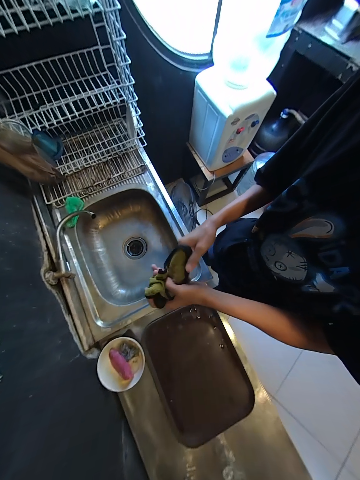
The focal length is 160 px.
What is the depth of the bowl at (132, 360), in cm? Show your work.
Opposite edges: (121, 336), (120, 392)
True span ≈ 18.6 cm
Span in the image = √((121 - 120)² + (392 - 336)²) = 56 px
Depth = focal length × true span / span in the image = 160 × 18.6 / 56 = 53.1 cm
